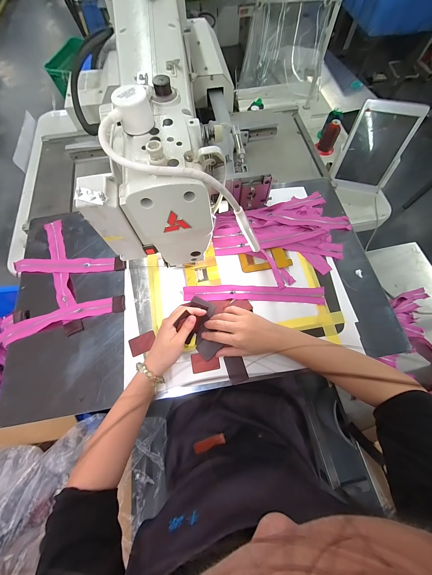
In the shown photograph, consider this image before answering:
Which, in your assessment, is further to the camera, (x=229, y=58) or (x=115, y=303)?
(x=229, y=58)

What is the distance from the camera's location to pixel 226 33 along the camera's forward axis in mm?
1917

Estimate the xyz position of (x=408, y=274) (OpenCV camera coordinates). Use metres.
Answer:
(0.695, -0.047, 0.788)

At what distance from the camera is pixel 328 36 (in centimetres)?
73.8

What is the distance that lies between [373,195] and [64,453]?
3.548 ft

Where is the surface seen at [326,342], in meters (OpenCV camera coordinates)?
(0.190, 0.095, 0.376)

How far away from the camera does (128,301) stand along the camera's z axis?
46.2cm

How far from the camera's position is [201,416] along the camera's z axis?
50.2cm

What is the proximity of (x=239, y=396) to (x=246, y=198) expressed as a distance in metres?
0.467

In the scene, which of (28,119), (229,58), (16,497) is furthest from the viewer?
(229,58)

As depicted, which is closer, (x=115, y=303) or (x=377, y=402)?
(x=377, y=402)

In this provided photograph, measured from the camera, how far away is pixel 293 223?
20.19 inches

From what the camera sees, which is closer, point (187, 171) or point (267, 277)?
point (187, 171)

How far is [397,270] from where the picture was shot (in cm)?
79.3

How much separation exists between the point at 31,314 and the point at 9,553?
0.442 m

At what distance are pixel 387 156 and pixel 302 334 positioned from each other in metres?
0.613

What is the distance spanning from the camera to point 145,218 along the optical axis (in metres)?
0.273

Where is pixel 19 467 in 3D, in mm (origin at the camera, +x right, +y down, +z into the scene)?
(-436, 400, 485)

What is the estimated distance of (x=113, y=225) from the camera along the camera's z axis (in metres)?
0.284

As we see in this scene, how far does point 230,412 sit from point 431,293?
2.683 ft

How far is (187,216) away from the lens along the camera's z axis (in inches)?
10.95

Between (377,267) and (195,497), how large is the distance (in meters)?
0.877

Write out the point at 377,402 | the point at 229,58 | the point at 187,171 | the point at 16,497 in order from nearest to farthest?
1. the point at 187,171
2. the point at 377,402
3. the point at 16,497
4. the point at 229,58
